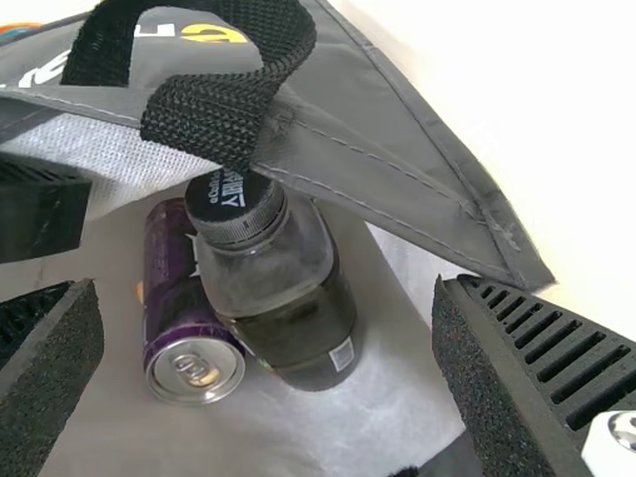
What's the range from the camera to the spot at pixel (329,422) in cm?
29.6 cm

Which one is more distant from the lens: the black cap at (233,199) or the purple metal can at (175,279)?
the purple metal can

Find the distance between the spot at pixel (620,153) and the camera. Measure in cm.
36.6 cm

Say which is more distant from the camera: the spot at pixel (427,458) or the spot at pixel (507,445).
the spot at pixel (427,458)

Which sits closer to the camera, the spot at pixel (614,124) or the spot at pixel (604,378), in this frame?
the spot at pixel (604,378)

Tell me the distance between the camera and the spot at pixel (261,184). Measure in cm.
20.1 cm

